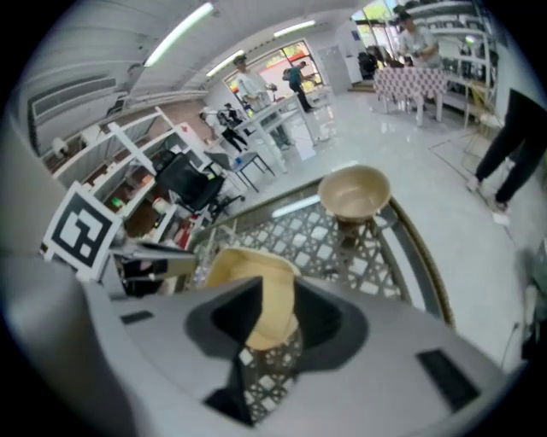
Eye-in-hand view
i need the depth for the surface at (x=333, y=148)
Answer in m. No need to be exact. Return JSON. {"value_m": 1.5}
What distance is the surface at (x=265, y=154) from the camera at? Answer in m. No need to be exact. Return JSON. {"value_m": 2.4}
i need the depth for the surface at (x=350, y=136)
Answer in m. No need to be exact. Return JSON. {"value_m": 1.5}
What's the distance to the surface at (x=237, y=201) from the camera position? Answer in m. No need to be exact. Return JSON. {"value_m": 1.8}
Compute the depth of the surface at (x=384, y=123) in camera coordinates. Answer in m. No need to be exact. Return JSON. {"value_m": 1.3}
